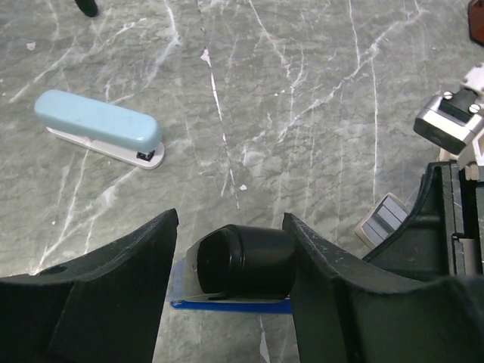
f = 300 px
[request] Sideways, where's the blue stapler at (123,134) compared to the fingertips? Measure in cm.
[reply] left 8.7 cm
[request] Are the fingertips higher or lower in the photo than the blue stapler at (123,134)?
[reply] lower
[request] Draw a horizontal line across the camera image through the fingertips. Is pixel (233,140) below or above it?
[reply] above
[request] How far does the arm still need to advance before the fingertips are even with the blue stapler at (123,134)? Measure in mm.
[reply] approx. 93 mm
